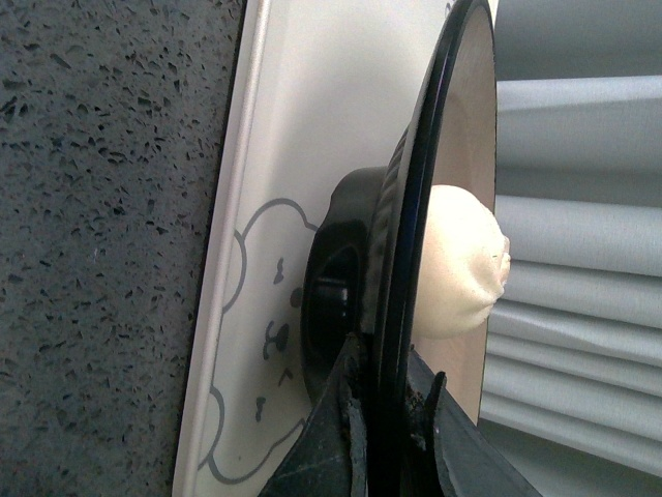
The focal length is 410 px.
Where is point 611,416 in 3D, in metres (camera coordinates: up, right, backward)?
(-0.131, 0.225, -0.327)

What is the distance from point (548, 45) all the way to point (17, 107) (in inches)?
17.91

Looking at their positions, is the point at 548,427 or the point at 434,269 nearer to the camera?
the point at 434,269

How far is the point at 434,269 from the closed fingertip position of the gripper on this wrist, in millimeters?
43

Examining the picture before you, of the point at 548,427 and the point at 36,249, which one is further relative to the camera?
the point at 548,427

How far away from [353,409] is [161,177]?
84 millimetres

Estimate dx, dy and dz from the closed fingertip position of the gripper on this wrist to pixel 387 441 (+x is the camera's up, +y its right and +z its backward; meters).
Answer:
(-0.010, 0.002, 0.029)

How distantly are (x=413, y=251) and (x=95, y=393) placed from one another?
9.2 centimetres

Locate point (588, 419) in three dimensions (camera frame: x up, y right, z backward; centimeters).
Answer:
(-13.7, 21.2, -33.7)

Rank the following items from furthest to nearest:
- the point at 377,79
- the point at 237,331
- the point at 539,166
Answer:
the point at 539,166, the point at 377,79, the point at 237,331

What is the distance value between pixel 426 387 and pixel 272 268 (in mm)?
95

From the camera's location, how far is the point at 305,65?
6.41 inches

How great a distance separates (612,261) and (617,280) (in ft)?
0.053

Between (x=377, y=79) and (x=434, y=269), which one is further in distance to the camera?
(x=377, y=79)

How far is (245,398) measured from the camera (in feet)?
0.514

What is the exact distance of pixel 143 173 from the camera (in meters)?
0.111

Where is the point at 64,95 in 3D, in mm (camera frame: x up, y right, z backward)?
(35, -60, -92)

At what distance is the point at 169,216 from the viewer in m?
0.120

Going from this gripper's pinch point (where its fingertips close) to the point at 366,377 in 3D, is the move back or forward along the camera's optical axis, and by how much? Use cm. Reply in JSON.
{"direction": "back", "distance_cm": 2.2}

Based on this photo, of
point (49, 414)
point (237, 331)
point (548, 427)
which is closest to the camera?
point (49, 414)

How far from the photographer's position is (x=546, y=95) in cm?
37.0

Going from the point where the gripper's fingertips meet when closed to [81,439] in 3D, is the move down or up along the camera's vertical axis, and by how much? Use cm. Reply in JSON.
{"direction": "down", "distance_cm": 2.6}

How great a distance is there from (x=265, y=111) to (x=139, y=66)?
48mm

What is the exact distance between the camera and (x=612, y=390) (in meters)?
0.332

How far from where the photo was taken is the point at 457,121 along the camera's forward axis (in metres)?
0.177

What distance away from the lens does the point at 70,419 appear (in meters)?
0.102

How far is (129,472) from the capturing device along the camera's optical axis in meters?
0.120
